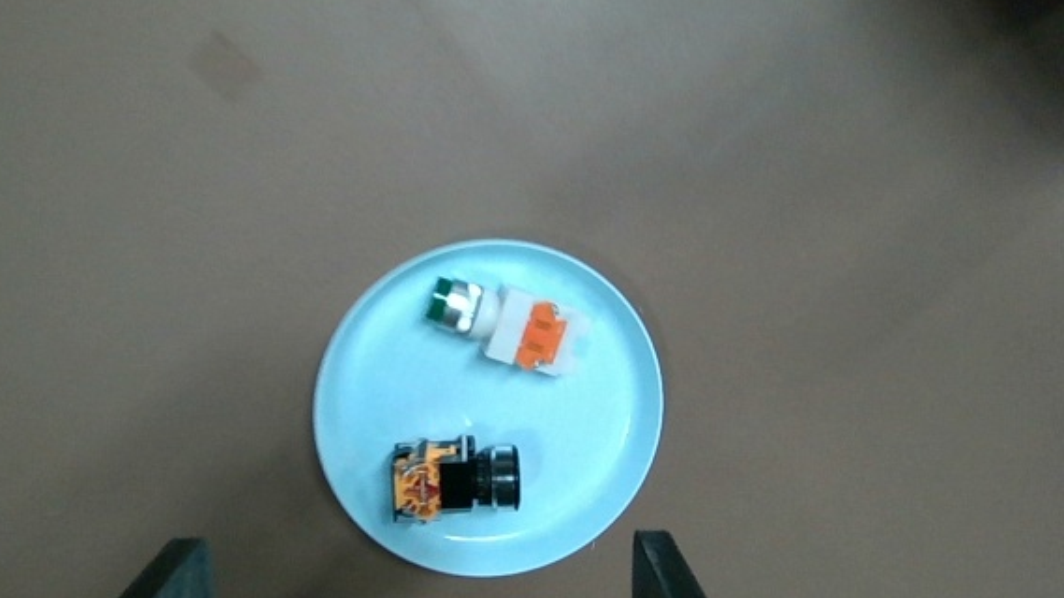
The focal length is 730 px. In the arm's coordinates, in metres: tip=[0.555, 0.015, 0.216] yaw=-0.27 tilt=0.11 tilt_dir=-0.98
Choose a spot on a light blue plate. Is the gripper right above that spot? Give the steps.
Light blue plate: pixel (401, 380)
Going straight down, the gripper lands at: (419, 329)
Error right in the picture ≈ -0.010 m
Error up in the picture ≈ -0.028 m
Picture right, in the arm's axes = (cos(yaw), sin(yaw)) = (cos(-0.27), sin(-0.27)) = (0.964, -0.267)
Picture up, in the arm's axes = (-sin(yaw), cos(yaw)) = (0.267, 0.964)
Move = error right × picture right + error up × picture up = -0.010 × (0.964, -0.267) + (-0.028) × (0.267, 0.964) = (-0.017, -0.024) m
Target = tip + move = (0.555, 0.015) + (-0.017, -0.024) = (0.538, -0.009) m
Length of the move = √((-0.017)² + (-0.024)²) = 0.029 m
Lined up (within 0.02 m)? 0.029 ≥ 0.02, so no
